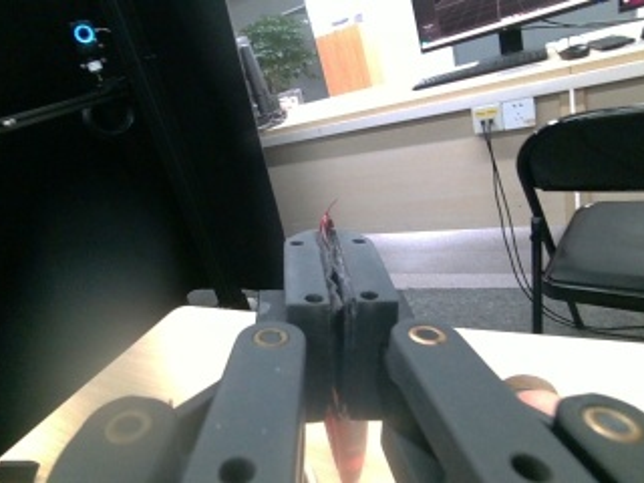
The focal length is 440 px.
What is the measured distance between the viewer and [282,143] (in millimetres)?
1808

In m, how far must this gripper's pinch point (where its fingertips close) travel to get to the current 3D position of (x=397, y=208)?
1.627

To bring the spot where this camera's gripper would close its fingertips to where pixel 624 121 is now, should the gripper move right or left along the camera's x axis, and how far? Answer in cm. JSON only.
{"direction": "right", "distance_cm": 49.7}

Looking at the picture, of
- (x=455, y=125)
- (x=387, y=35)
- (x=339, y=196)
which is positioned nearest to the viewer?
(x=455, y=125)

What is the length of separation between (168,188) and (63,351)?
737 mm

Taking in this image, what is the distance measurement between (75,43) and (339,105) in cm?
102.0

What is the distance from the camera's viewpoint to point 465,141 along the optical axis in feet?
4.860

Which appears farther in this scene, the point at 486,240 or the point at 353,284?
the point at 486,240

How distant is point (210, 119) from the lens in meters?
1.520

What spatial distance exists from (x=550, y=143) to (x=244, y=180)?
1.011m

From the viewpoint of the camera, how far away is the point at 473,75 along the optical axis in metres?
1.574

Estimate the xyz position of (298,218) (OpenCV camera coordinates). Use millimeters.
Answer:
(-107, -104, 1959)

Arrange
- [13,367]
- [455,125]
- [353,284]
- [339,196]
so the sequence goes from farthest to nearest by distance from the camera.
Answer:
1. [339,196]
2. [455,125]
3. [13,367]
4. [353,284]

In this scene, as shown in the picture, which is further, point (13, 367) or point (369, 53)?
point (369, 53)

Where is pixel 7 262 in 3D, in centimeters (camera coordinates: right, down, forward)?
(-93.9, 6.3, 122.7)

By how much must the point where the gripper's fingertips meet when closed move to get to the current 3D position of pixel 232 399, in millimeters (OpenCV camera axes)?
(-11, 14, -57)

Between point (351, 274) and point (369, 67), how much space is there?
282.7cm

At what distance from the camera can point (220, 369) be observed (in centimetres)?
56.6

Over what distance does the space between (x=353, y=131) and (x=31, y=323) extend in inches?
49.68

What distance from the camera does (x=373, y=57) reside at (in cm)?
265.1

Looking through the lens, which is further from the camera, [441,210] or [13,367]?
[441,210]

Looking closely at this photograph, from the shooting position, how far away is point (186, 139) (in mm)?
1600

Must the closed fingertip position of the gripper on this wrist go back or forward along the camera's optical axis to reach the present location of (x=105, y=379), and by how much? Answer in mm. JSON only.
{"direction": "forward", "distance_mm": 501}

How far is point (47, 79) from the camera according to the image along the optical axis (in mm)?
1354

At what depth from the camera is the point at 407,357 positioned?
0.218ft

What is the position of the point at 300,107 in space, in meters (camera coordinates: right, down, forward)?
(-0.107, -0.660, 2.155)

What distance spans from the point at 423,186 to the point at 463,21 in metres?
0.587
